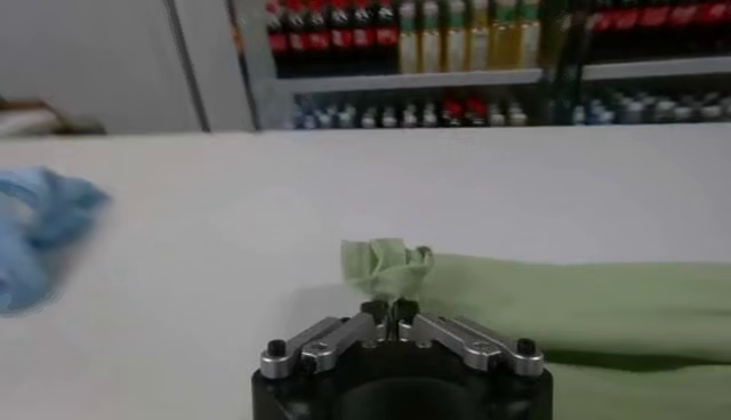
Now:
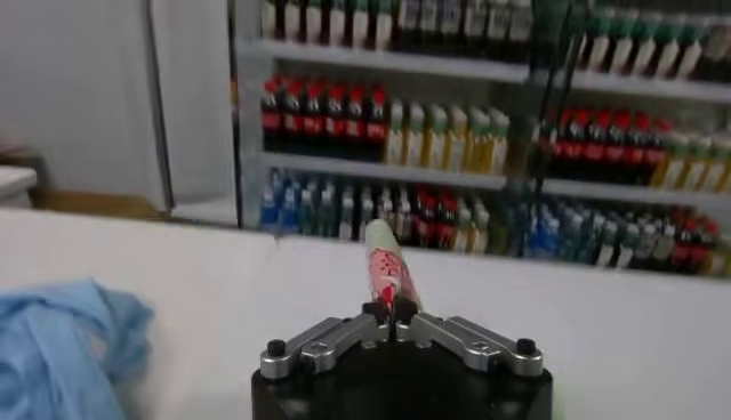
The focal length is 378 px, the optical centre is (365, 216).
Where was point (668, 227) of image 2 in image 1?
out of view
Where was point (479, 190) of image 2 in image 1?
[512, 89]
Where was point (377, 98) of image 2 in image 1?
[384, 1]
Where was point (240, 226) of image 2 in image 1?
hidden
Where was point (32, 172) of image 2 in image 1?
[51, 114]
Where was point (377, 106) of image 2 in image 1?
[385, 8]
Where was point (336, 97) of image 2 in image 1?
[339, 6]
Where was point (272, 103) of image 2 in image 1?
[276, 24]
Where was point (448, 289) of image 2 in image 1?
[422, 158]
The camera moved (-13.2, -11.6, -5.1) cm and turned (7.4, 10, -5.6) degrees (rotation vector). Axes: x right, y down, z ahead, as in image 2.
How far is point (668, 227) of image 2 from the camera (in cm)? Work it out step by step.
Same point in image 1: out of view, so can't triangulate
Estimated depth ≈ 140.5 cm
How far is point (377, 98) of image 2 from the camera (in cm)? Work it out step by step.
Same point in image 1: (384, 1)
Lens distortion: small
Corrected for the turn = (384, 1) rotated by (-7.4, -10, 5.6) degrees = (336, 61)
Parallax in x = 336 - 377 = -41 px
Pixels from centre = 336 - 365 = -29 px
Depth = (focal length · move right - pixels from centre · move ahead) / parallax = (378 · (-13.2) - (-29) · (-5.1)) / (-41) = (-4989.6 - 147.9) / (-41) = -5137.5 / (-41) = 125.3 cm
